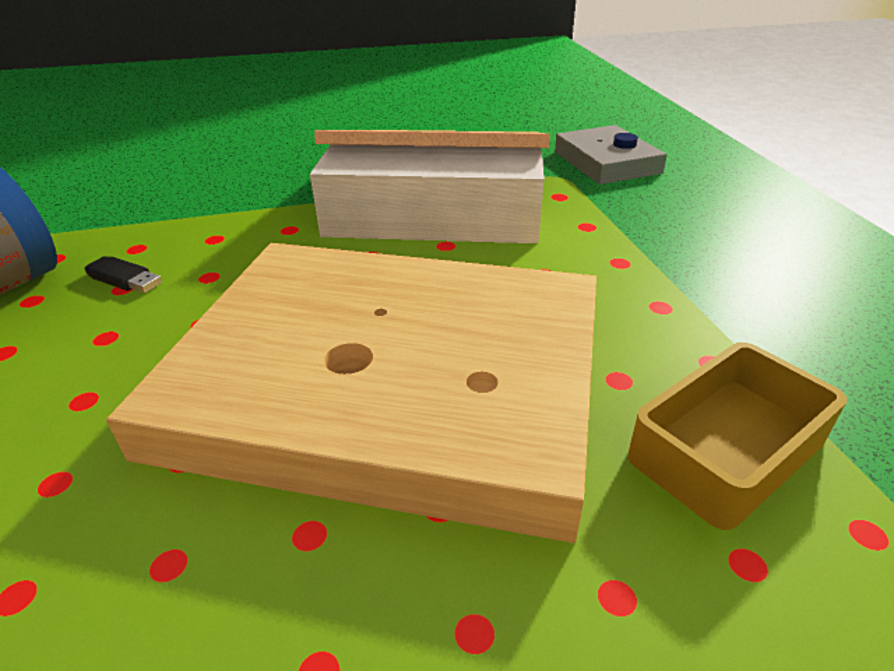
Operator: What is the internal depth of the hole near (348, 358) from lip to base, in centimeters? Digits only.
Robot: 1.4
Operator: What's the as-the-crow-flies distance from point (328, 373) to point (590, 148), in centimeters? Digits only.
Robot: 30.0
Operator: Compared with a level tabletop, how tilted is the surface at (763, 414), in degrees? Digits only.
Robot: 0
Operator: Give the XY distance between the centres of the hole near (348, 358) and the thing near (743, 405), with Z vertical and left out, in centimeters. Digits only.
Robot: 15.1
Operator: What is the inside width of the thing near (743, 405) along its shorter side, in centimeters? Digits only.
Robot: 3.8
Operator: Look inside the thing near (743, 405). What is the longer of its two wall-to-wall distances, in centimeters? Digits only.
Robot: 6.5
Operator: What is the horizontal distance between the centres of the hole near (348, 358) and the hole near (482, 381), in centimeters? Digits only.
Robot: 5.5
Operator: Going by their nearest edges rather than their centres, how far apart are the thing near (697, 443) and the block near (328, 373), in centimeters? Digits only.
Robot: 1.7
